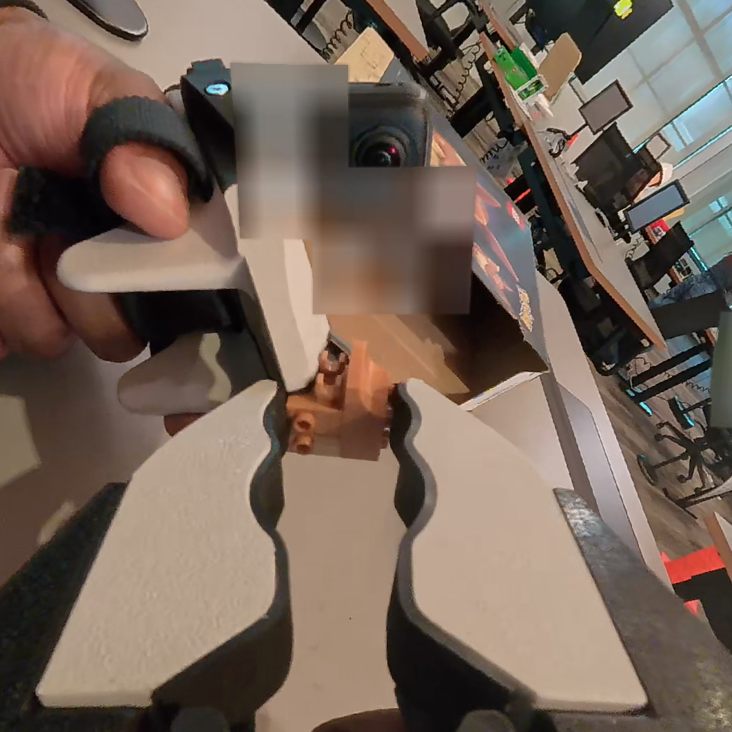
Q1. What depth would a depth sensor at the camera report for the spot at pixel (61,208) in millimeters?
A1. 167

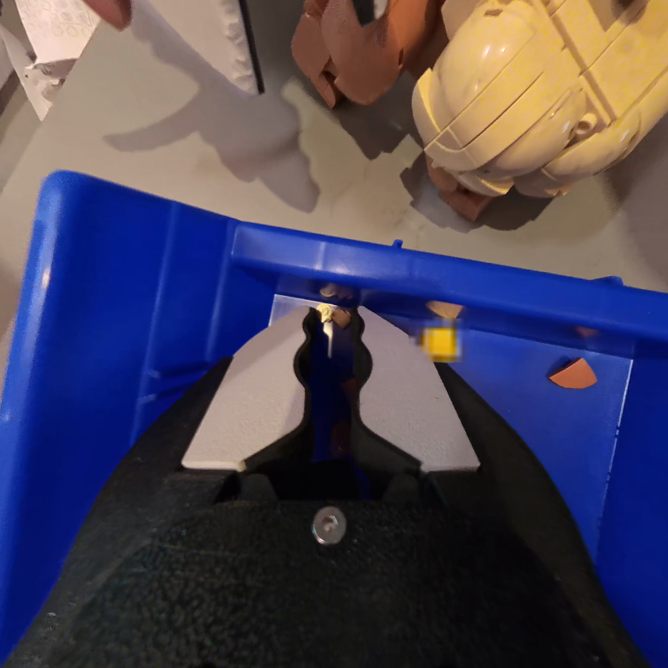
Q2. What depth would a depth sensor at the camera report for the spot at pixel (243,153) in millimeters?
A2. 152

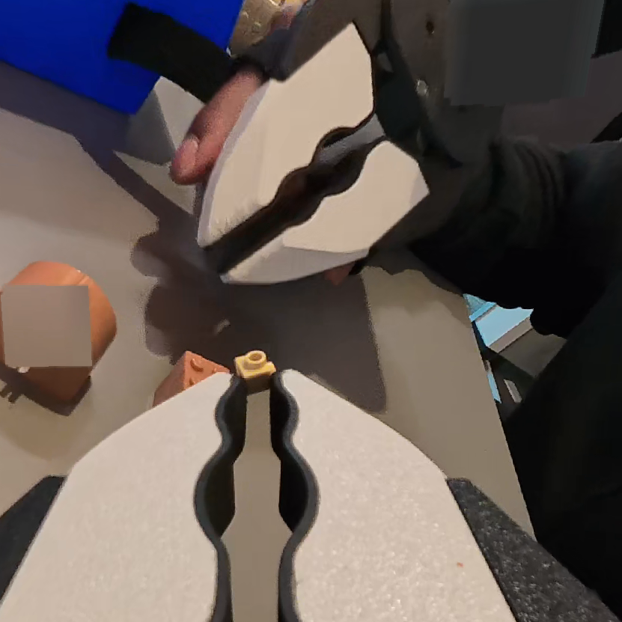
Q3. What depth would a depth sensor at the camera report for the spot at pixel (110,558) in millimeters?
A3. 72

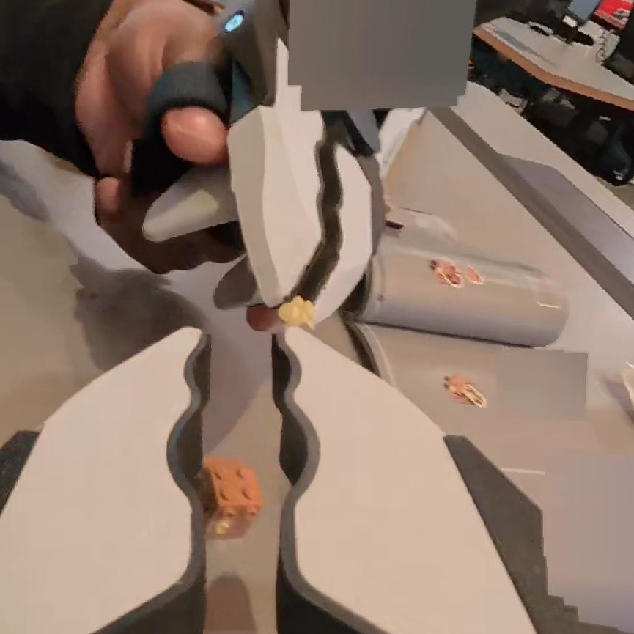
Q4. What depth would a depth sensor at the camera report for the spot at pixel (414,488) in millimeters?
A4. 86

